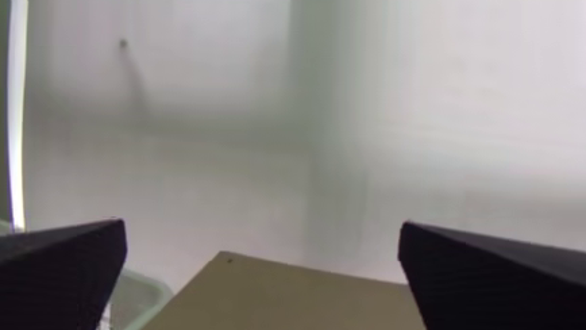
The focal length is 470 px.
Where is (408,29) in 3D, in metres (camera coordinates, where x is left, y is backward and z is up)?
(-0.152, -0.573, 0.173)

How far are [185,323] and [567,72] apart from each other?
568 millimetres

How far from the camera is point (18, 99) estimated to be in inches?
28.00

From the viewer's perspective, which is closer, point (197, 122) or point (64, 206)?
point (197, 122)

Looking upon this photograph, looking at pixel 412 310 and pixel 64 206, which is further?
pixel 64 206

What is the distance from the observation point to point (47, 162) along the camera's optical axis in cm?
72.2

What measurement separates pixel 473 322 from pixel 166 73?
62.8cm

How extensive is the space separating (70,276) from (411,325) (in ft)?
1.60

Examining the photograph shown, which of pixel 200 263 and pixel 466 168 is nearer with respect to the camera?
pixel 466 168

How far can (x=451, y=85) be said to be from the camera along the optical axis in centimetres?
57.9

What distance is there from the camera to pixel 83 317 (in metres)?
0.08

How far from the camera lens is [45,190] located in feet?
2.41

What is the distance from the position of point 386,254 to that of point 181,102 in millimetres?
364

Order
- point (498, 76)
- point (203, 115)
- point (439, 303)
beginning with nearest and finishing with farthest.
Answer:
point (439, 303), point (498, 76), point (203, 115)

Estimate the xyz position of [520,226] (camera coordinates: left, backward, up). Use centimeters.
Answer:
(-32.0, -59.8, -9.2)

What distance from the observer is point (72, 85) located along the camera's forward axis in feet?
2.24

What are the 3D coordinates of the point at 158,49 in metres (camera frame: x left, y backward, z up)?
(0.195, -0.641, 0.166)

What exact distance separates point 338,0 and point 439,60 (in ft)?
0.51

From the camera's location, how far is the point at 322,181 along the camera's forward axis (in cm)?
63.8

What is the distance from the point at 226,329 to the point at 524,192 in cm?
42.7

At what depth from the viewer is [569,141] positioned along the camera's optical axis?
1.845 feet

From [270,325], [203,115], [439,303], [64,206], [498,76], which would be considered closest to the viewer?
[439,303]

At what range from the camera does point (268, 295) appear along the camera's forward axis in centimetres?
54.7
